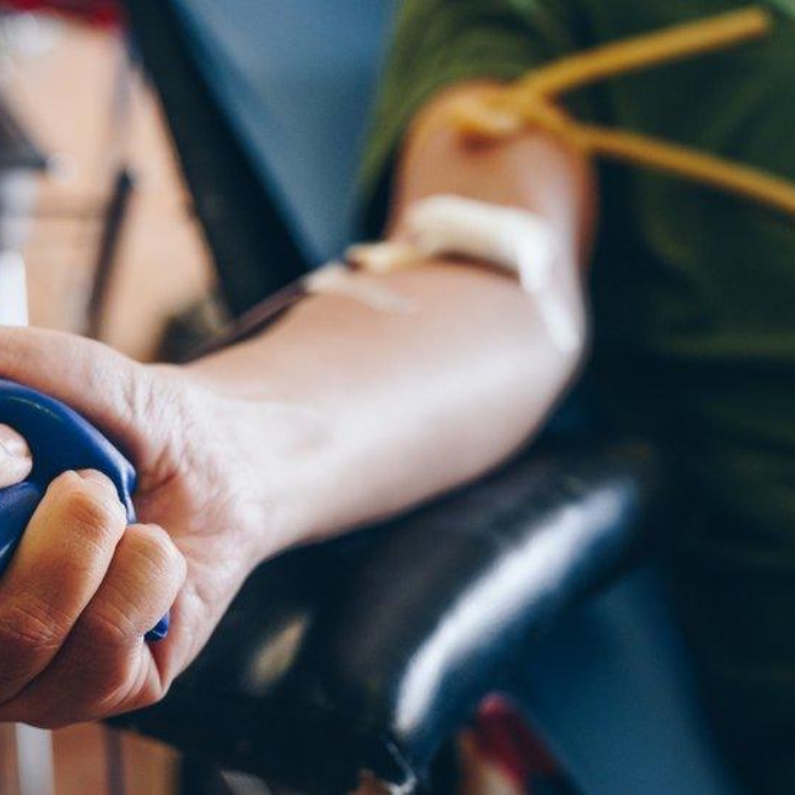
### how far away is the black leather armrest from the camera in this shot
The black leather armrest sits about 65 centimeters away.

